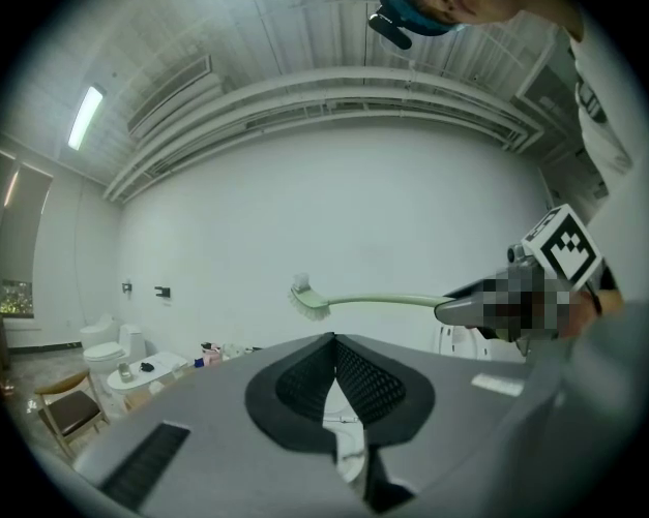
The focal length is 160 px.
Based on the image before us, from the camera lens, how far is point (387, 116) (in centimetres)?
112.8

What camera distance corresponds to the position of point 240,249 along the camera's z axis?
1133 millimetres

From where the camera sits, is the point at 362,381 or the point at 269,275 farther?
the point at 269,275

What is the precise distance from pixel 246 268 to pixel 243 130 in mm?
1394

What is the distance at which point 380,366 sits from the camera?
62mm

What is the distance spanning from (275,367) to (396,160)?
1.441m

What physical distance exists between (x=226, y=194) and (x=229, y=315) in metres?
1.048

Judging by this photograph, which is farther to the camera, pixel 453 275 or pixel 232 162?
pixel 232 162

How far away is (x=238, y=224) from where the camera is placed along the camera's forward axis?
1167 millimetres

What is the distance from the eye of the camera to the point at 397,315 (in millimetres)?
917

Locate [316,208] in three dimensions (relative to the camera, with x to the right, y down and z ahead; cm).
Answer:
(-6.1, -36.5, 109.1)

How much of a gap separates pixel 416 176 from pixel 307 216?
0.909 metres

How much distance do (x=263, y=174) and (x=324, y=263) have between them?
940mm

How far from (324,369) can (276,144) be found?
1.679m

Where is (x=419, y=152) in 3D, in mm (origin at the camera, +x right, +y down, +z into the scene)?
(807, -914, 1047)

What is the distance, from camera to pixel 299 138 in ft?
3.963

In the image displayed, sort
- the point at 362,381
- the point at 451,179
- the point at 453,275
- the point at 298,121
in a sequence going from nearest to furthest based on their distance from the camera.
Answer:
1. the point at 362,381
2. the point at 453,275
3. the point at 451,179
4. the point at 298,121

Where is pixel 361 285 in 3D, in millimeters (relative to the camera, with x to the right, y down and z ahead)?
(239, 174, 977)

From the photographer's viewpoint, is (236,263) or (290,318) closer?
(290,318)

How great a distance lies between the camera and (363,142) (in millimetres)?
1118

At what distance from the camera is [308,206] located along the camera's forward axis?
3.608 feet

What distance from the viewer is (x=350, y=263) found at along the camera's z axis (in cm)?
100.7

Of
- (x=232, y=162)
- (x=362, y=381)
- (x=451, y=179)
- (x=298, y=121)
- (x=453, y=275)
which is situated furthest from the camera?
(x=232, y=162)
